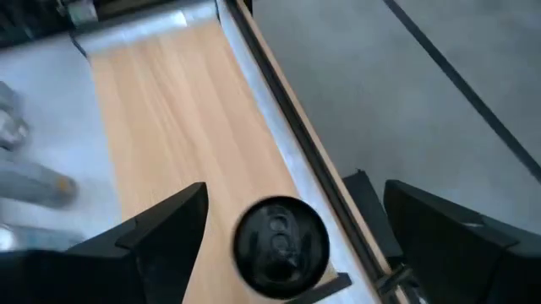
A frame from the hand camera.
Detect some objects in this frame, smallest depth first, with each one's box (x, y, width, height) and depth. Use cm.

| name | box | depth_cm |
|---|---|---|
| black can | [232, 196, 98, 103] | 14.6 |
| gray metal can | [0, 224, 83, 28] | 34.5 |
| wooden board | [90, 21, 208, 282] | 35.9 |

